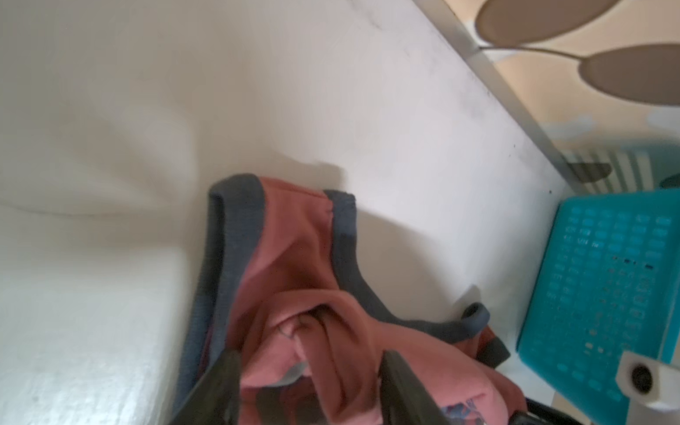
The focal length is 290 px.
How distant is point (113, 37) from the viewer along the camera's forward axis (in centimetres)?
8.6

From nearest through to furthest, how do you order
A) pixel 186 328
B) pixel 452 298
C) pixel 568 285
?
pixel 186 328, pixel 452 298, pixel 568 285

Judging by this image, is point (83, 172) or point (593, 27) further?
point (593, 27)

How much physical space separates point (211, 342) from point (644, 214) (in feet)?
1.322

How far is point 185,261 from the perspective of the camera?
0.114m

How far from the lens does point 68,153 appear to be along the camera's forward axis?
0.276 ft

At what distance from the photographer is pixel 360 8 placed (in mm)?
146

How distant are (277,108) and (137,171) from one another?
2.40 inches

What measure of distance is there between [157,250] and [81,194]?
0.030m

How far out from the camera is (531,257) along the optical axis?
36.2 centimetres

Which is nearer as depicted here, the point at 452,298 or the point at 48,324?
the point at 48,324

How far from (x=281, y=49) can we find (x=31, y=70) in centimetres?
8.5

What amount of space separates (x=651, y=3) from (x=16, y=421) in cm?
34.4

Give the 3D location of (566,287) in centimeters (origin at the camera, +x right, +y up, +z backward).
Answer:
(24.6, -7.6, -35.3)

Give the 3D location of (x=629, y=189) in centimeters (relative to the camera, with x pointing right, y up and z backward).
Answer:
(40.3, 3.2, -45.6)

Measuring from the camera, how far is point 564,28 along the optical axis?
0.213 m

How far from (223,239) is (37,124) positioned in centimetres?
6.7

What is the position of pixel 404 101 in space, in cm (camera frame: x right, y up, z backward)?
(3.8, 6.3, -18.0)

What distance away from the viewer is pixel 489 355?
29.1 centimetres

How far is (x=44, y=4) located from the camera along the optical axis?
0.245 feet

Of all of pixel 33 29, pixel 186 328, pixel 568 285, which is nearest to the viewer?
pixel 33 29

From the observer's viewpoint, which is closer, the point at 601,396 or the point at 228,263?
the point at 228,263

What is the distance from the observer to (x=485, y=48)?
0.248m
